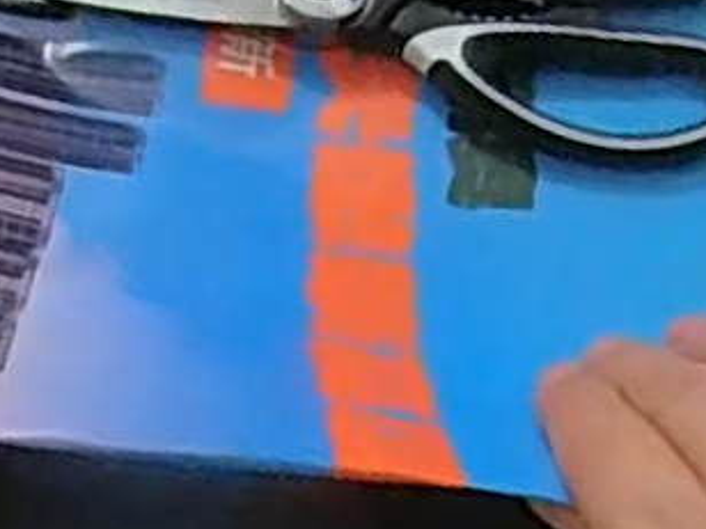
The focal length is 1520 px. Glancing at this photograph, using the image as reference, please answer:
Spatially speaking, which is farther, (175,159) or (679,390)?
(175,159)

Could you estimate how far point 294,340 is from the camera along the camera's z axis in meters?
0.34

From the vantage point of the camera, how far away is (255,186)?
0.37 m

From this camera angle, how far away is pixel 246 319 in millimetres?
343

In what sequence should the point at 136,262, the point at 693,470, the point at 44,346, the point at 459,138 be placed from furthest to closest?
the point at 459,138, the point at 136,262, the point at 44,346, the point at 693,470

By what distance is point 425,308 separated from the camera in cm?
35.8

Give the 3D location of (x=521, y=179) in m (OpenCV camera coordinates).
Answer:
(0.042, -0.021, 0.383)

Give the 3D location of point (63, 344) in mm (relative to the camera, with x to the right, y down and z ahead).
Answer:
(-61, 17, 318)

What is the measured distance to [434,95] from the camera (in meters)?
0.39

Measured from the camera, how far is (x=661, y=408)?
0.29m

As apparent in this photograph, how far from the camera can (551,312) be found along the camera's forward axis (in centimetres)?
35.8

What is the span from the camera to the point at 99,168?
0.37 meters

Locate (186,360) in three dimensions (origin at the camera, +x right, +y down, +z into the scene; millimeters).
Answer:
(-35, 20, 321)

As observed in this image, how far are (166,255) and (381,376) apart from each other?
6.2cm

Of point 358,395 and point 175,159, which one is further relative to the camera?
point 175,159

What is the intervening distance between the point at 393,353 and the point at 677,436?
7.8cm

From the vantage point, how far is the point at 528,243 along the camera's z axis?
37.1 cm

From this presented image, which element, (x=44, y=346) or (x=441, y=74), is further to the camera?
(x=441, y=74)

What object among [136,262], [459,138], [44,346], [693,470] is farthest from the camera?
[459,138]

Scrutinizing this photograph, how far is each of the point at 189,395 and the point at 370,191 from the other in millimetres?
92

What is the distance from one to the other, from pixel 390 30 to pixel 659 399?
13.5cm

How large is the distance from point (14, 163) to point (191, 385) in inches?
3.32

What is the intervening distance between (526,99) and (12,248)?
136 mm
